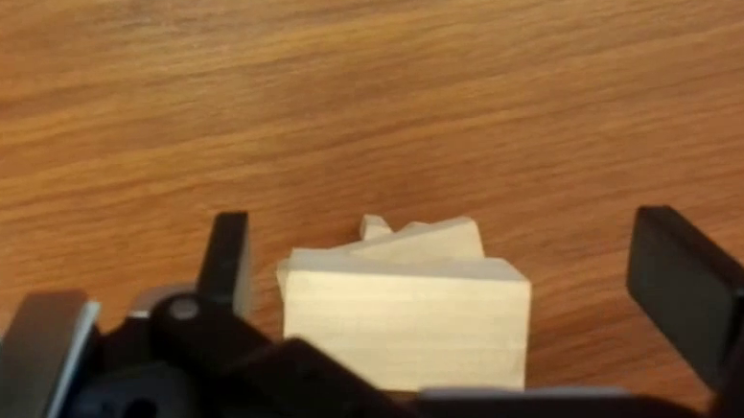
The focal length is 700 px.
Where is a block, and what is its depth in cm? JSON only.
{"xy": [421, 322], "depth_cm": 18.4}
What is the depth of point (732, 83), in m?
0.247
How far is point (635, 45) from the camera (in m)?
0.247
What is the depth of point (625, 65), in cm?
24.8
